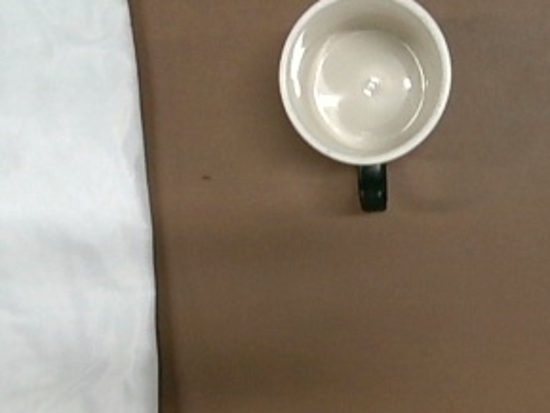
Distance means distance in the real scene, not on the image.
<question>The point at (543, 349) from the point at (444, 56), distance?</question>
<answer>approximately 8.5 inches</answer>
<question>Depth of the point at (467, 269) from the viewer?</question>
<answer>approximately 19.4 inches</answer>
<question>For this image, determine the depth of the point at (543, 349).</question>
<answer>approximately 19.1 inches</answer>
